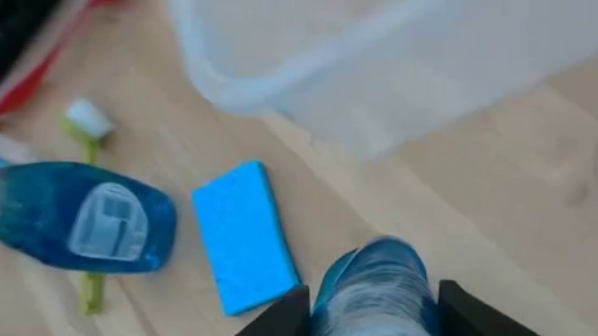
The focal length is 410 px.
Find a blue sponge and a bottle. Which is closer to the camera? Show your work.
Blue sponge: pixel (255, 274), depth ~ 29.6 cm
Bottle: pixel (71, 213), depth ~ 26.6 cm
Compare the depths: 26.6 < 29.6
Closer to the camera: bottle
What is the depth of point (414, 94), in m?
0.238
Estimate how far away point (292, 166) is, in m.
0.315
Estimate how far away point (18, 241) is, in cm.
24.6
